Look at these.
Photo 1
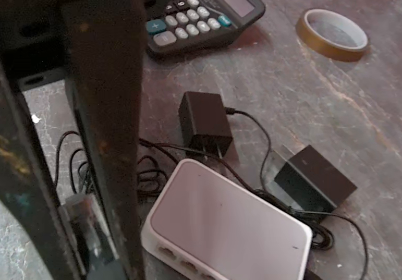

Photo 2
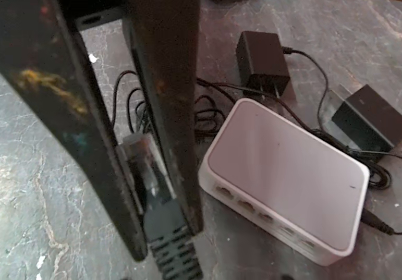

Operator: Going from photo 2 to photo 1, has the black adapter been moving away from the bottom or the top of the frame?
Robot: the top
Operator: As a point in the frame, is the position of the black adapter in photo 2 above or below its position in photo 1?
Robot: above
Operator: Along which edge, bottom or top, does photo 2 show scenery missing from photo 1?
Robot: bottom
